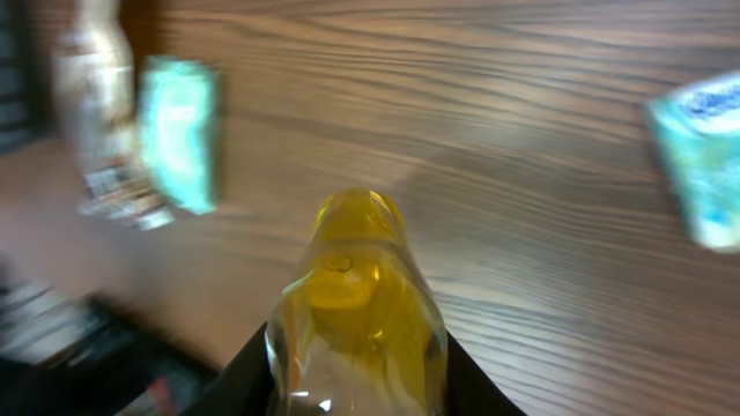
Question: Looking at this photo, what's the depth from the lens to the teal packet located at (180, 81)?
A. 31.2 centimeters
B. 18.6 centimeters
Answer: A.

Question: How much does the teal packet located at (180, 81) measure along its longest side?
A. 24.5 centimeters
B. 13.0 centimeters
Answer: B.

